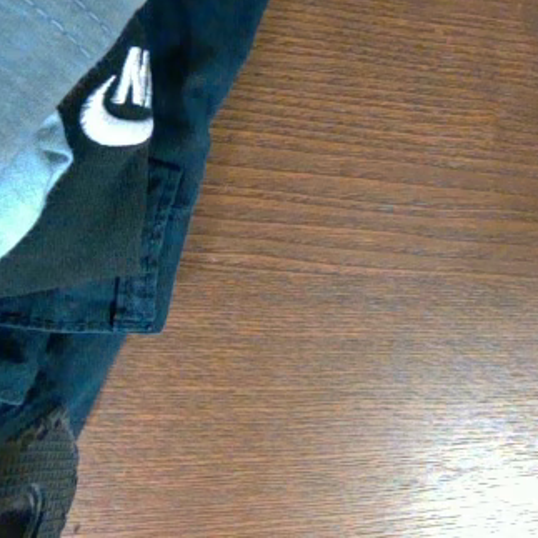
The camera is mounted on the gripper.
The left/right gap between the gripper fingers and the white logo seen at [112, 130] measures 54 millimeters left.
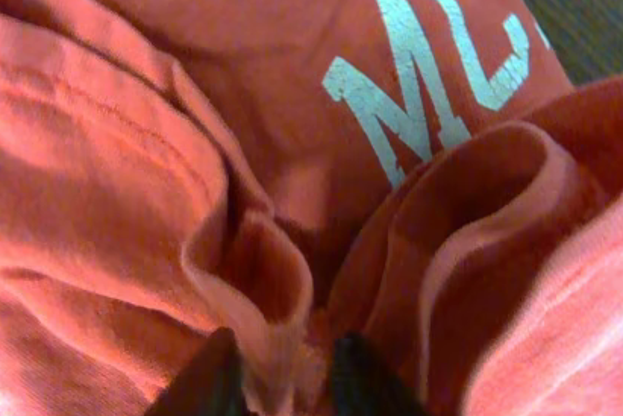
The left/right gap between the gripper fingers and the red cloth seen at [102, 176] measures 44 millimeters left.
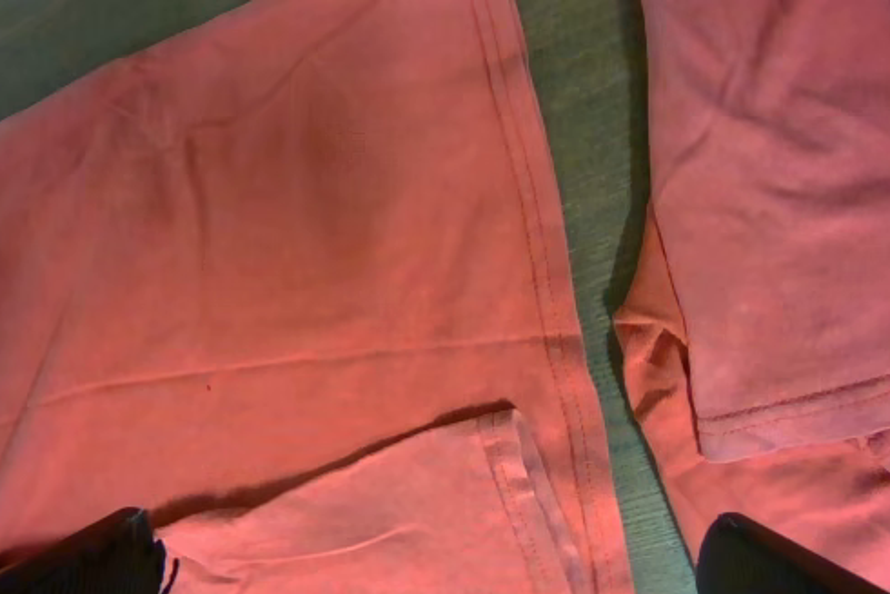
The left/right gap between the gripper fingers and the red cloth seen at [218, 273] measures 95 millimeters left.
